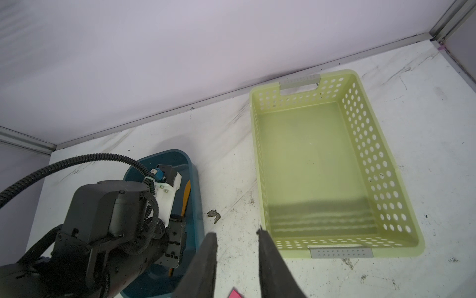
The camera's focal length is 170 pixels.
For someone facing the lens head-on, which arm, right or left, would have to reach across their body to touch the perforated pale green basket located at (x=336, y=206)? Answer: Right.
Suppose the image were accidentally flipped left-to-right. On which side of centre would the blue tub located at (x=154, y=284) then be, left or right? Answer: Right.
